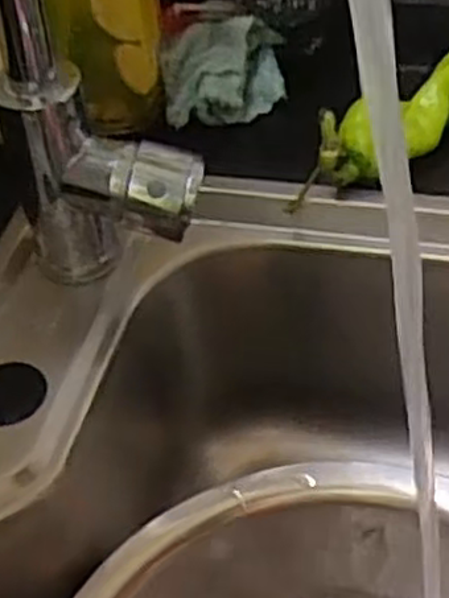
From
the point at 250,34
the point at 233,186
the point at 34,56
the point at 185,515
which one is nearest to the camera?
the point at 34,56

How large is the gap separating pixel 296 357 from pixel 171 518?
0.141m

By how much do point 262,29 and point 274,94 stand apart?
39 mm

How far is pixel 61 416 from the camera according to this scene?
0.444 m

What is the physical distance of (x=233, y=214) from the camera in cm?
53.2

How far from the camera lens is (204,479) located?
0.590 meters

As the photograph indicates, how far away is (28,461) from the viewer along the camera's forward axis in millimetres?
429

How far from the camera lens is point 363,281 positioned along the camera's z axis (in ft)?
1.734

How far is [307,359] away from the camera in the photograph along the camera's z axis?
56.6 cm

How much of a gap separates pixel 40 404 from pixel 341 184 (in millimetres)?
209

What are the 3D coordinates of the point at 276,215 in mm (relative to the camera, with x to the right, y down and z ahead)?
(30, -47, 525)

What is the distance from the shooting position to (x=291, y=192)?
0.524m

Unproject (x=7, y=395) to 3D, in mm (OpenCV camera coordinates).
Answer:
(-109, 49, 448)

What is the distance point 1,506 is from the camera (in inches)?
16.35

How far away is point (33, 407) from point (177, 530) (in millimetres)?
103

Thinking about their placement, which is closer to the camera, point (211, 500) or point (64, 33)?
point (211, 500)

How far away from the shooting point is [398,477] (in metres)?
0.486

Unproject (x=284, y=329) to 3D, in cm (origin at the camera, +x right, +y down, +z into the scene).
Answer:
(3.7, 1.9, 55.7)

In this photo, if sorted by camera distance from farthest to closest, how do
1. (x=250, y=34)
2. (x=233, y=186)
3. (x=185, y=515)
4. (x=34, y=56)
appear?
(x=250, y=34) > (x=233, y=186) > (x=185, y=515) > (x=34, y=56)

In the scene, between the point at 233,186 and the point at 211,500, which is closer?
the point at 211,500

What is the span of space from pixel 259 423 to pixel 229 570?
108 mm

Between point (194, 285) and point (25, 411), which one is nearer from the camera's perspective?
point (25, 411)
